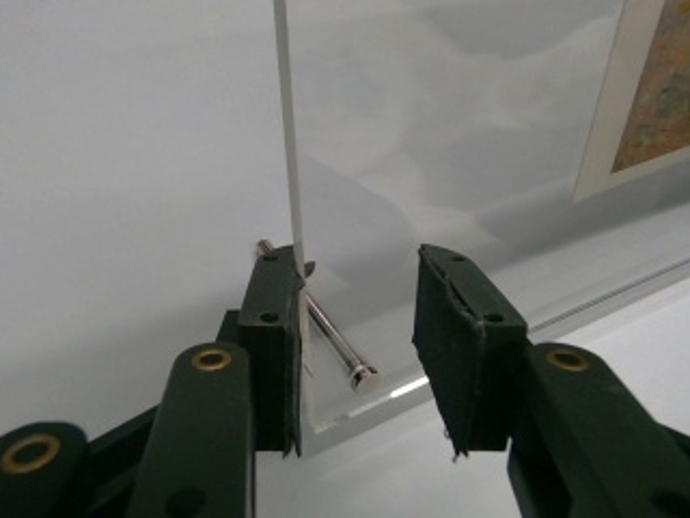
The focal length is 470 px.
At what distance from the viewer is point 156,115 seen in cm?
19.9

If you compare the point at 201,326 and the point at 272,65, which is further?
the point at 272,65

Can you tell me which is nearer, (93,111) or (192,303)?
(192,303)

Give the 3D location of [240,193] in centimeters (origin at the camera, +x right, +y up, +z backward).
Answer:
(-4.2, 2.6, -18.3)

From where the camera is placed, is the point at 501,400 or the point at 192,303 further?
the point at 192,303

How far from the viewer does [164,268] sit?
158 millimetres

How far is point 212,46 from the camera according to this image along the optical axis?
233mm

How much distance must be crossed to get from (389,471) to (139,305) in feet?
0.305

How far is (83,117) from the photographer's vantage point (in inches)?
7.48

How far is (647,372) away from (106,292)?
19.1 cm

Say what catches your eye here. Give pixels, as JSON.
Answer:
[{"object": "small metal standoff pin", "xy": [335, 335]}]

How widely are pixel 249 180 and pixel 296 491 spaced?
4.58 inches

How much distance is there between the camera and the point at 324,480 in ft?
0.424

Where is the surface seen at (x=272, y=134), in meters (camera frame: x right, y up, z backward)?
(-0.032, 0.055, -0.205)

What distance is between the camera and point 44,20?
0.723ft

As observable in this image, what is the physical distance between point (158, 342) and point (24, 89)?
0.138 metres

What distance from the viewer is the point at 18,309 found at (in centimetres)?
13.9

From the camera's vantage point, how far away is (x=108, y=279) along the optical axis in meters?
0.151
